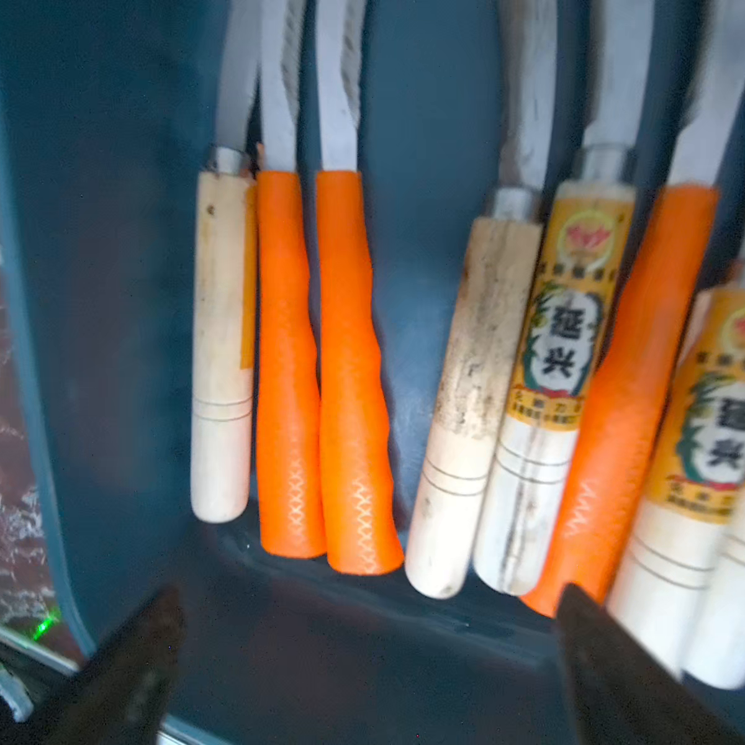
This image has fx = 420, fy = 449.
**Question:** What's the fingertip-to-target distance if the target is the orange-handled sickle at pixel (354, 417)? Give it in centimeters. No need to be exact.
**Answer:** 7 centimeters

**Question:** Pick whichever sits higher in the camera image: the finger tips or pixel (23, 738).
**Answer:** the finger tips

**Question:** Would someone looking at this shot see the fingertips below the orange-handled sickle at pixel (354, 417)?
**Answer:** yes

